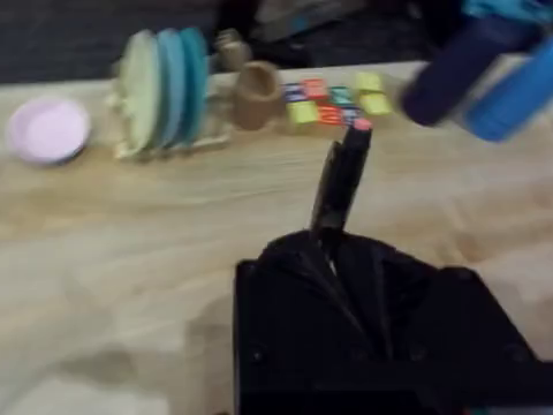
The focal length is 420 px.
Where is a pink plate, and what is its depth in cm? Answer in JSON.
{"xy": [50, 130], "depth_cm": 45.8}
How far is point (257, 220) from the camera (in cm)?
47.2
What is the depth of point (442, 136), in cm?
58.1
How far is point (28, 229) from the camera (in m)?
0.419
